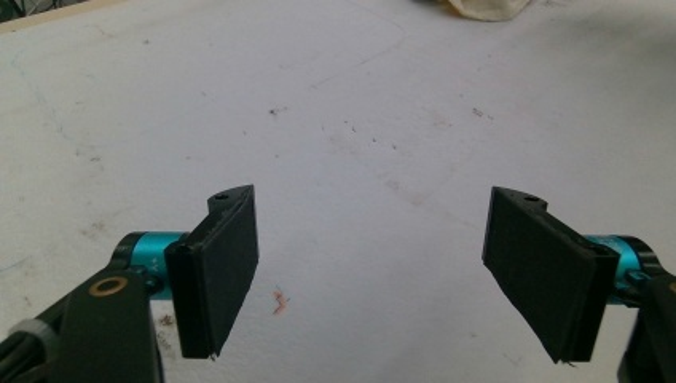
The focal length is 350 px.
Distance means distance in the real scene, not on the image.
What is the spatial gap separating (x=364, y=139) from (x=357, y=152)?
13 mm

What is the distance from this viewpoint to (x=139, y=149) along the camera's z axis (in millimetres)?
218

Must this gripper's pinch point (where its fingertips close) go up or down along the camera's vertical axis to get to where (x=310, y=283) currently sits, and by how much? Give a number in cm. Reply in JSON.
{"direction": "down", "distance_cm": 3.6}

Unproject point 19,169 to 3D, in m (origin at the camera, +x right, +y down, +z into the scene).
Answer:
(-0.190, -0.013, 0.205)

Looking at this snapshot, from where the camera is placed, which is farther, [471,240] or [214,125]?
[214,125]

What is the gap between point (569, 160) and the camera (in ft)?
0.724

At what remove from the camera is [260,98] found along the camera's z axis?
25.4cm

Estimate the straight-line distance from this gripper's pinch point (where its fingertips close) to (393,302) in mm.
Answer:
66

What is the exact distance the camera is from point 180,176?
20.5 centimetres

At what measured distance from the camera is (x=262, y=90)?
10.24 inches

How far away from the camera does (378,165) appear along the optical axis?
21.4 cm

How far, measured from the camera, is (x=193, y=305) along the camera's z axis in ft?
0.233

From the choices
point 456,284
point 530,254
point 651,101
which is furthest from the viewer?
point 651,101

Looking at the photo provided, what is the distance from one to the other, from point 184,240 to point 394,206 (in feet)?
0.450

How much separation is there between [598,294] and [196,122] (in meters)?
0.234

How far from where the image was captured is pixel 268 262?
17.1 cm

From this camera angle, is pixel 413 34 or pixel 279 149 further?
pixel 413 34

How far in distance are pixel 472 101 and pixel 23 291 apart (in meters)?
0.288

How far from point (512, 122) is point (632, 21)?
234 millimetres

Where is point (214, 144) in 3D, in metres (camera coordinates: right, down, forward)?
(-0.080, -0.030, 0.222)

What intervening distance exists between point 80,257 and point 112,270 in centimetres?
12.8

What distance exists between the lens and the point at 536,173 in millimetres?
213

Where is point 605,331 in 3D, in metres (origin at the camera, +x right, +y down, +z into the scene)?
(0.120, 0.063, 0.154)

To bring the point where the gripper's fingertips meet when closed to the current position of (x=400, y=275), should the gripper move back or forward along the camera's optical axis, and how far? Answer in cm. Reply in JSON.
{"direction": "forward", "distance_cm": 5.5}

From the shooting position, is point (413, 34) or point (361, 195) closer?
point (361, 195)

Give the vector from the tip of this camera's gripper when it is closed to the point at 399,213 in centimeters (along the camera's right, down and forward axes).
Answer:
(2.4, 0.4, 7.8)

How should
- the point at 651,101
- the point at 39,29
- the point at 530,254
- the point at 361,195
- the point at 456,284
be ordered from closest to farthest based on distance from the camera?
the point at 530,254 → the point at 456,284 → the point at 361,195 → the point at 651,101 → the point at 39,29
